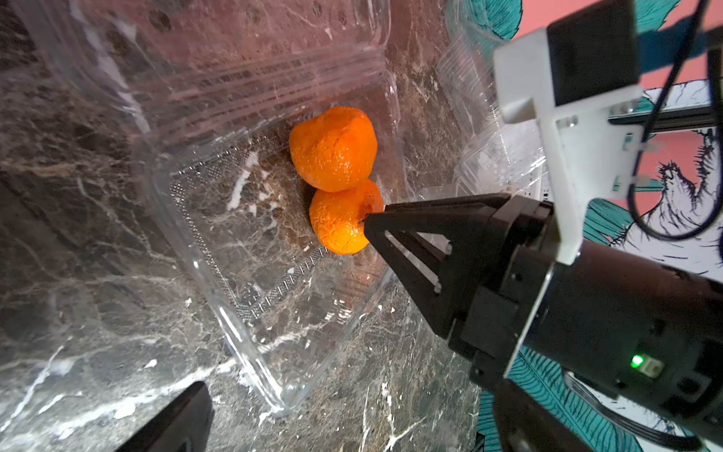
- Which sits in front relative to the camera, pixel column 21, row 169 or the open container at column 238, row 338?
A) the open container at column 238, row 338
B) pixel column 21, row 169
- B
